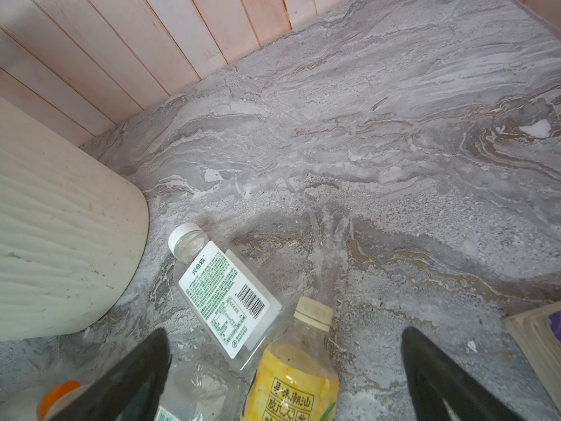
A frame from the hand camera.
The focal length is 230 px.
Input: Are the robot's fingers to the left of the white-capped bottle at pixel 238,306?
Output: no
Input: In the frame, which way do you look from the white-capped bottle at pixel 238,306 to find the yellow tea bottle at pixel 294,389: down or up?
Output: down
